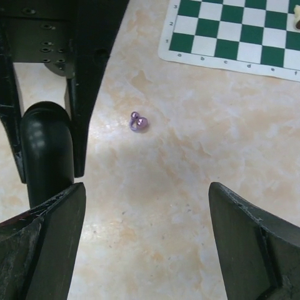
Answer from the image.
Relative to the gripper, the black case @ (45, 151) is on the left.
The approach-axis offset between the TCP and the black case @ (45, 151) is 0.5 cm.
